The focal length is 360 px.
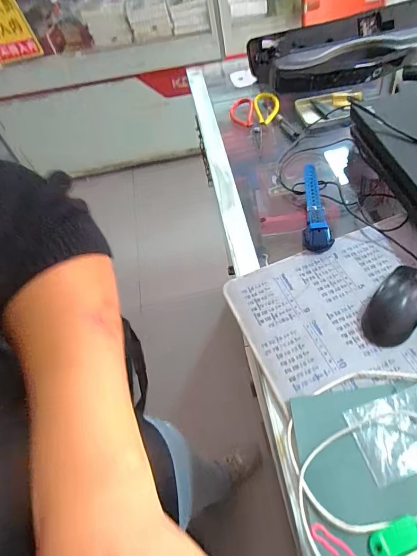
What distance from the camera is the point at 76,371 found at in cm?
20.6

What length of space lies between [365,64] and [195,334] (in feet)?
4.21

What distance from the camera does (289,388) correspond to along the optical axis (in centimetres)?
37.2

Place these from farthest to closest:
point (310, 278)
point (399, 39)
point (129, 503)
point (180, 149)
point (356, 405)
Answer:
point (180, 149), point (399, 39), point (310, 278), point (356, 405), point (129, 503)

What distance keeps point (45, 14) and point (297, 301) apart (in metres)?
1.92

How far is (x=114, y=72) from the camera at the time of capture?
179.8cm

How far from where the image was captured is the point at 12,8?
5.357ft

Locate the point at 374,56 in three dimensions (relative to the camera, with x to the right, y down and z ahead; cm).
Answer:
(33.2, -43.9, 69.9)

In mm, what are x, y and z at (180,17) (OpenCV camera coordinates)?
(-104, -1088, 1614)

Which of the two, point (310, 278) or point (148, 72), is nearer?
point (310, 278)

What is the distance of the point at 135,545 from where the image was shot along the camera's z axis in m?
0.15

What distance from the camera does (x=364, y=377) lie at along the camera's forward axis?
358 mm

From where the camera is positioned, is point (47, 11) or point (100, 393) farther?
point (47, 11)

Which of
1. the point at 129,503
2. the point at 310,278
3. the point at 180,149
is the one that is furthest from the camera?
the point at 180,149

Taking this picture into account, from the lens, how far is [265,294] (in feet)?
1.48

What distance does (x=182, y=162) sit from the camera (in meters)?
2.19

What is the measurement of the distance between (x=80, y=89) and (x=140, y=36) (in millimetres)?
383

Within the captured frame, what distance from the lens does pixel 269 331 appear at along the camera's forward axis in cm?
41.9

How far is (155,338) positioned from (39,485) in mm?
1577

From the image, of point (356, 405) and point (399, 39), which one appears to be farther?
point (399, 39)

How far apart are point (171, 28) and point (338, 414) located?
1.81 meters

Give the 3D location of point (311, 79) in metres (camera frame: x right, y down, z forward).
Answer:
(0.210, -0.395, 0.719)

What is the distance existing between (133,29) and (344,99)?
1316 millimetres
